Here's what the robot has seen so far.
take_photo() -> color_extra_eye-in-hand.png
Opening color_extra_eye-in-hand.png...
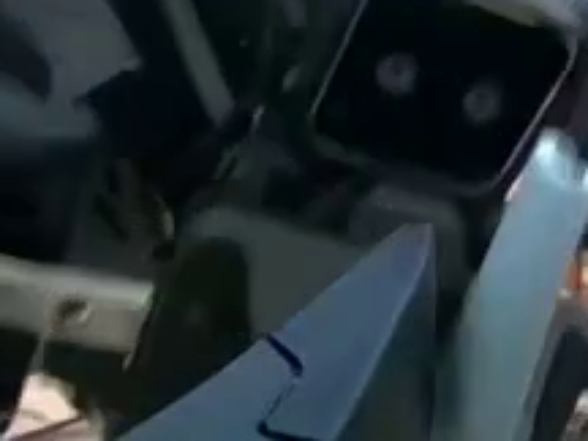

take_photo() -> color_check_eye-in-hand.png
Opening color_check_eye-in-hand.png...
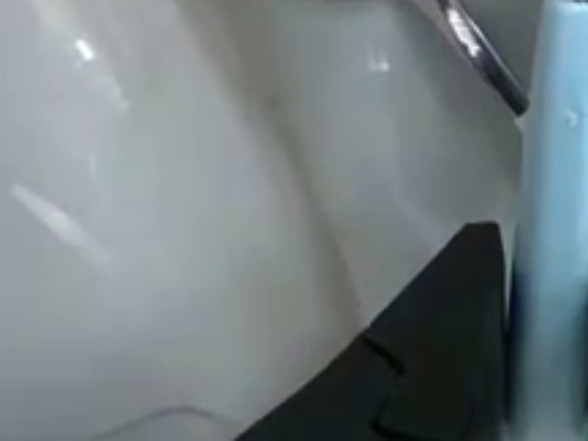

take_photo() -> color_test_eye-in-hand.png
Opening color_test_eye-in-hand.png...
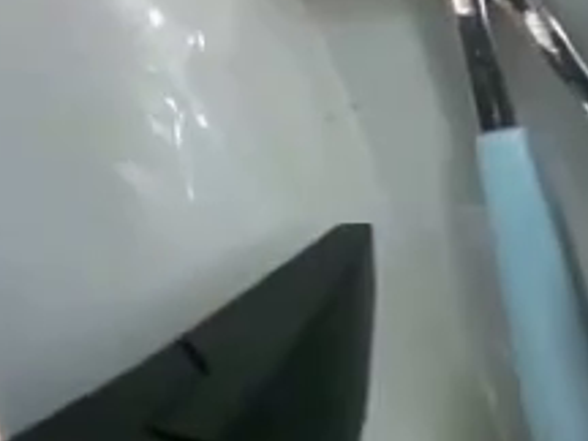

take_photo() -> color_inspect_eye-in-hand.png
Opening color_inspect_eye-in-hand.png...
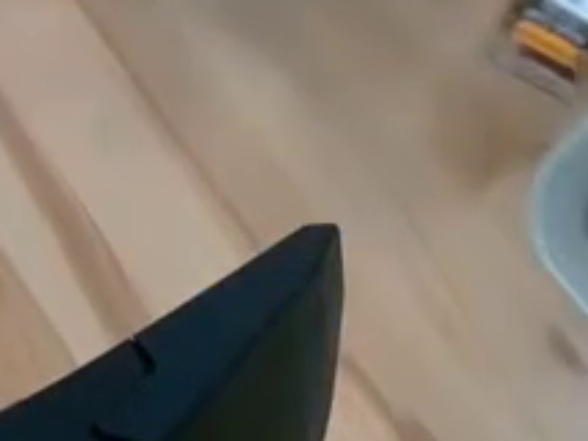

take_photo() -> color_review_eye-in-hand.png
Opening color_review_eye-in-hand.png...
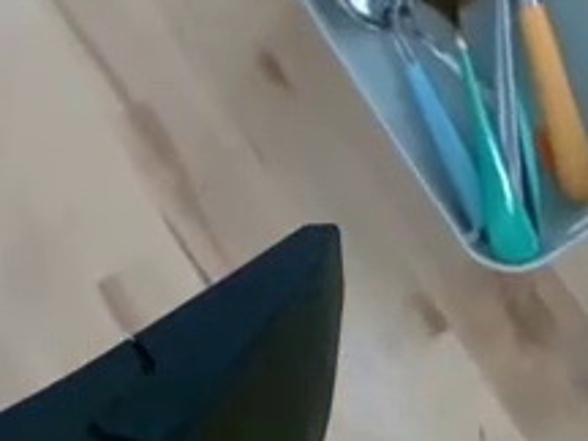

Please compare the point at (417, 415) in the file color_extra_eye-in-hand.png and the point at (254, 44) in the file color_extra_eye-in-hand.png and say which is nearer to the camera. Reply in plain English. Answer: Of the point at (417, 415) in the file color_extra_eye-in-hand.png and the point at (254, 44) in the file color_extra_eye-in-hand.png, the one in front from the camera's view is the point at (417, 415) in the file color_extra_eye-in-hand.png.
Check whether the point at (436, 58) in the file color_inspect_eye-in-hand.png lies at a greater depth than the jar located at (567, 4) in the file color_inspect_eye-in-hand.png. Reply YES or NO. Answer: YES
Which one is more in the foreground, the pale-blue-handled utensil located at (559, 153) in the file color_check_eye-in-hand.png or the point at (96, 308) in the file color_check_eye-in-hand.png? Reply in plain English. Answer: For the pale-blue-handled utensil located at (559, 153) in the file color_check_eye-in-hand.png versus the point at (96, 308) in the file color_check_eye-in-hand.png, closer to the camera is the pale-blue-handled utensil located at (559, 153) in the file color_check_eye-in-hand.png.
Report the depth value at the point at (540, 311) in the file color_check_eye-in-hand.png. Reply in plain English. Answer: Relative to the camera, the point at (540, 311) in the file color_check_eye-in-hand.png sits at a depth of 0.094 m.
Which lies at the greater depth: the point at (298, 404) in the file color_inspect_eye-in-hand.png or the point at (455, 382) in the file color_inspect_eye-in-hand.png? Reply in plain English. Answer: Of the point at (298, 404) in the file color_inspect_eye-in-hand.png and the point at (455, 382) in the file color_inspect_eye-in-hand.png, the one sitting further away is the point at (455, 382) in the file color_inspect_eye-in-hand.png.
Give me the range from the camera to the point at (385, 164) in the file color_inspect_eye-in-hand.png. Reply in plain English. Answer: The point at (385, 164) in the file color_inspect_eye-in-hand.png sits 0.362 m from the camera.
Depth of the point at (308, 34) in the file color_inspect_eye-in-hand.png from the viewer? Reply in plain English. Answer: The camera is separated from the point at (308, 34) in the file color_inspect_eye-in-hand.png by 0.380 m.
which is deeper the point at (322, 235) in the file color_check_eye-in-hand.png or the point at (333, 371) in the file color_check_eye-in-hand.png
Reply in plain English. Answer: Between the point at (322, 235) in the file color_check_eye-in-hand.png and the point at (333, 371) in the file color_check_eye-in-hand.png, the greater distance from the camera belongs to the point at (322, 235) in the file color_check_eye-in-hand.png.
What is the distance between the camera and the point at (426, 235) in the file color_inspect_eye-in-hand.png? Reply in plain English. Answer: From where the picture was taken, the point at (426, 235) in the file color_inspect_eye-in-hand.png is about 0.353 m away.
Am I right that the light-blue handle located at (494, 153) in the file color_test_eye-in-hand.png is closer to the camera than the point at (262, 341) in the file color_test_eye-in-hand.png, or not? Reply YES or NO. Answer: NO
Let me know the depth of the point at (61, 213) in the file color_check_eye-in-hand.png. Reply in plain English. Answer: Measured from the camera, the point at (61, 213) in the file color_check_eye-in-hand.png is 0.162 m away.
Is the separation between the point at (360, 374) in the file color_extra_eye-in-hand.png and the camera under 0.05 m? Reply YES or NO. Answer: NO
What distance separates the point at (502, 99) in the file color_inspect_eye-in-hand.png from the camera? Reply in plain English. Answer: From where the picture was taken, the point at (502, 99) in the file color_inspect_eye-in-hand.png is about 0.340 m away.
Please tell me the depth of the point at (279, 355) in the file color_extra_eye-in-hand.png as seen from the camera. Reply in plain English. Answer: Seen from the camera, the point at (279, 355) in the file color_extra_eye-in-hand.png lies at a depth of 0.075 m.
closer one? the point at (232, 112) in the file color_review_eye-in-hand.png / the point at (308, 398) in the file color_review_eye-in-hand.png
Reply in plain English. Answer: In the depth comparison of the point at (232, 112) in the file color_review_eye-in-hand.png and the point at (308, 398) in the file color_review_eye-in-hand.png, the closer one is the point at (308, 398) in the file color_review_eye-in-hand.png.
